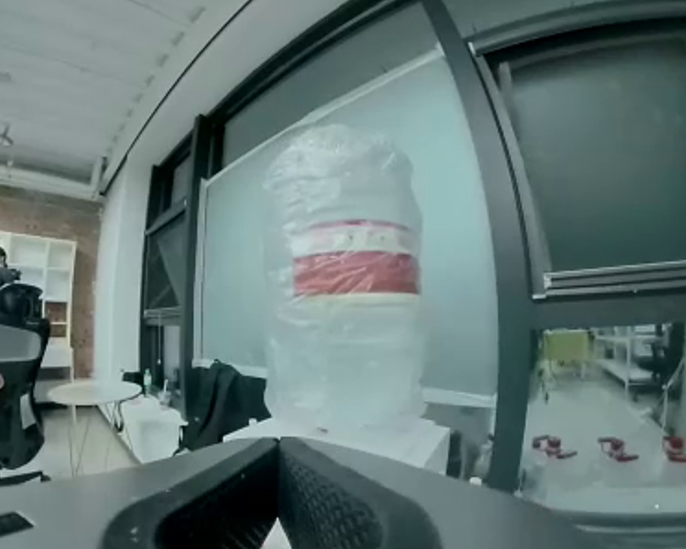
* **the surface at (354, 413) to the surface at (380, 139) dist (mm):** 382
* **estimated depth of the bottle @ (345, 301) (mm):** 359
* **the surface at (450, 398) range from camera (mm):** 795
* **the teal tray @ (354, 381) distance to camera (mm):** teal tray not found
